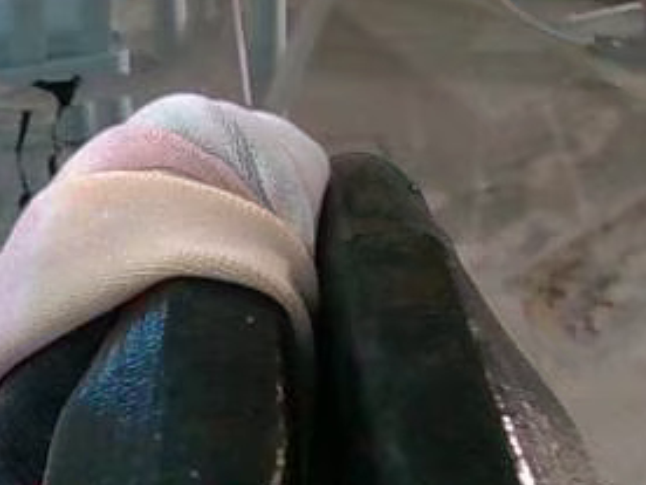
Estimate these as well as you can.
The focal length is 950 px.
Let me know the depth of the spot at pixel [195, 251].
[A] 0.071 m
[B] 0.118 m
A
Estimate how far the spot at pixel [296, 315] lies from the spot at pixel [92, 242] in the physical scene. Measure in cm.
1.7 cm
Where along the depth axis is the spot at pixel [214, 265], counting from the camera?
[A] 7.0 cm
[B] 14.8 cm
A
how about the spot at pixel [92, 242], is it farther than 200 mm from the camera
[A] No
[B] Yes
A
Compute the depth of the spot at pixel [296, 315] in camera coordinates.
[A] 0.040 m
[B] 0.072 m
B
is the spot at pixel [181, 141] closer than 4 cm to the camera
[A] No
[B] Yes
A
